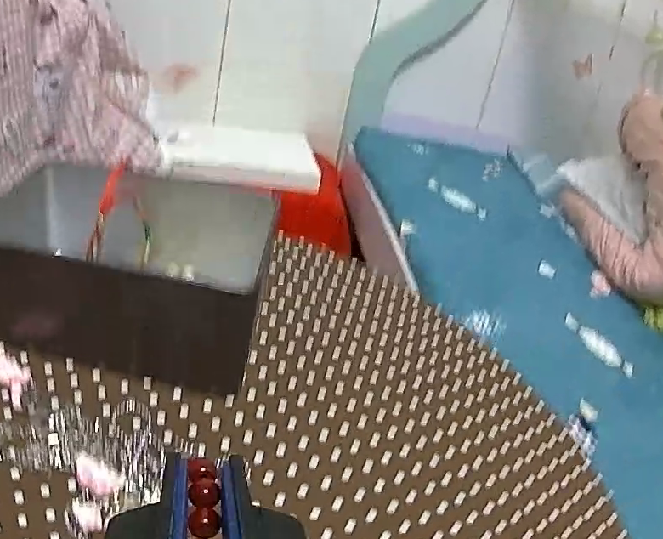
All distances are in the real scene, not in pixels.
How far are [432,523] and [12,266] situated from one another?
8.87 inches

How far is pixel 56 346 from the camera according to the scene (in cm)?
23.2

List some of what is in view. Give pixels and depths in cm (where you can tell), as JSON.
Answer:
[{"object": "blue bed", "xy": [627, 365], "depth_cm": 89.7}, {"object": "red bead bracelet", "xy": [200, 526]}]

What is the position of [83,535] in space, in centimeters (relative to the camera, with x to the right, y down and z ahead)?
(-9.2, 10.3, 16.7)

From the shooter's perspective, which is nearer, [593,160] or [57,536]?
[57,536]

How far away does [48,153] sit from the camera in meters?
1.00

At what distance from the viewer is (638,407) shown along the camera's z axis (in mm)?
799

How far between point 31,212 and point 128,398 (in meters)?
0.13

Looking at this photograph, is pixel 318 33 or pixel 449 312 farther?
pixel 318 33

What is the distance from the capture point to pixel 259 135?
1443 millimetres

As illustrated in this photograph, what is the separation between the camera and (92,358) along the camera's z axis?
0.775 feet

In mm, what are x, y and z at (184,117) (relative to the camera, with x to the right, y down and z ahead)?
(-404, -449, 1443)

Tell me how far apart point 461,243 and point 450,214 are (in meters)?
0.13

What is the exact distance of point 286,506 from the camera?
0.21m

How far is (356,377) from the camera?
0.28 m

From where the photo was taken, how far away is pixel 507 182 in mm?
1466

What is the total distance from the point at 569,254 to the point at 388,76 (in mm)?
685

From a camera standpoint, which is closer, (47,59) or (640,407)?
(640,407)
